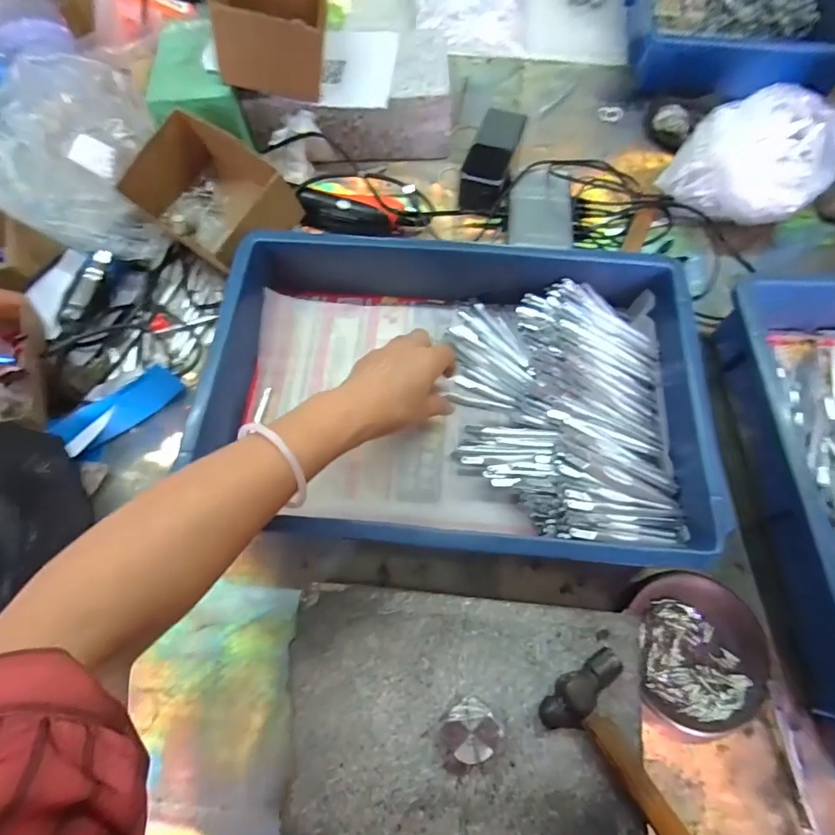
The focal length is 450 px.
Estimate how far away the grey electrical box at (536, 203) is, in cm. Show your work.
Edge pixels: (540, 168), (540, 247)
Physical size ≈ 9.4 cm
Size in pixels = 247 - 168 = 79 px
Distance from the camera = focal length · physical size / size in pixels = 450 · 9.4 / 79 = 53.5 cm
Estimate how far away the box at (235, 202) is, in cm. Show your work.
Edge pixels: (164, 121), (294, 227)
Physical size ≈ 18.0 cm
Size in pixels = √((294 - 164)² + (227 - 121)²) = 168 px
Distance from the camera = focal length · physical size / size in pixels = 450 · 18.0 / 168 = 48.2 cm
